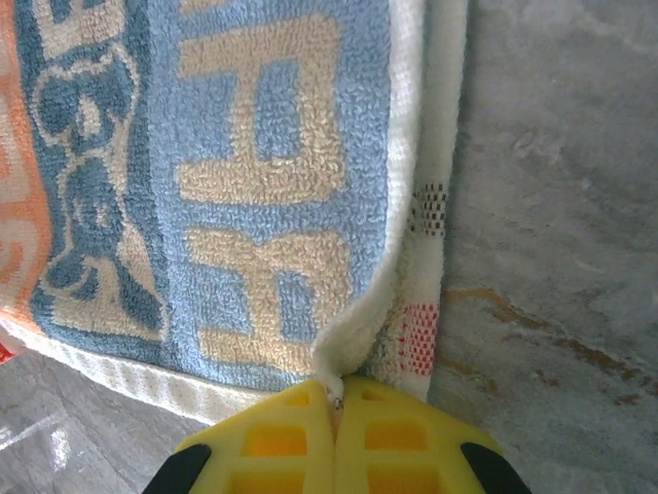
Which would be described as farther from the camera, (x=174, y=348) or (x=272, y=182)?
(x=174, y=348)

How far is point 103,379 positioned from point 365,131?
117mm

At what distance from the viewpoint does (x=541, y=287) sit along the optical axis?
0.07 m

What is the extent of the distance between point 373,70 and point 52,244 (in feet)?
0.40

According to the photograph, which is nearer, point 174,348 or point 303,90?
point 303,90

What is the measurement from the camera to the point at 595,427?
2.80 inches

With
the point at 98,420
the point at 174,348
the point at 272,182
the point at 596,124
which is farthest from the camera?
the point at 98,420

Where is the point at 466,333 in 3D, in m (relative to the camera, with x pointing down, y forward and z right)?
(0.017, 0.080, 0.027)

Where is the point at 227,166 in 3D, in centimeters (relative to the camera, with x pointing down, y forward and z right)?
(-1.9, 9.3, -2.4)

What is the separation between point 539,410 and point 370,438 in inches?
1.32

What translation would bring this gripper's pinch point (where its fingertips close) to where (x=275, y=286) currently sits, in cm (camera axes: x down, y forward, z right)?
(-2.6, 0.0, -1.4)

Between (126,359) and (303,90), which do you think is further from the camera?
(126,359)

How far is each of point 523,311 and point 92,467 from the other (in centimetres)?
19.2

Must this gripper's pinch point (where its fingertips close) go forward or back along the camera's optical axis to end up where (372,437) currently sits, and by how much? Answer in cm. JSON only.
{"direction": "back", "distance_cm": 2.3}

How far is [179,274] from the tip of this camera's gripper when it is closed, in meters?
0.05

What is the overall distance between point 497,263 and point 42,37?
0.460ft

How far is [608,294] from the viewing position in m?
0.07

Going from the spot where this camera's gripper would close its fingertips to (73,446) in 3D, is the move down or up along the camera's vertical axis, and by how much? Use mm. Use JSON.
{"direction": "down", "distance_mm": 54}

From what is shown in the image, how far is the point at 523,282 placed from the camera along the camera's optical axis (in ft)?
0.24

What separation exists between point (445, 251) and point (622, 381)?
3.7 centimetres

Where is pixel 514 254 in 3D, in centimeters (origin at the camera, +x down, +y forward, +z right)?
(0.1, 7.3, 3.4)

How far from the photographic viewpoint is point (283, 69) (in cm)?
8.3

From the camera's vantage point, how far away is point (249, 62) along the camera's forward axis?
0.09 meters

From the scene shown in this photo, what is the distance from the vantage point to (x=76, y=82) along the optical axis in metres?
0.12

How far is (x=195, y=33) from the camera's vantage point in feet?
0.30

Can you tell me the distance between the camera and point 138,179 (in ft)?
0.35

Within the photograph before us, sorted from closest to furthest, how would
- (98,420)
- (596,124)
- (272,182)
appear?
(596,124), (272,182), (98,420)
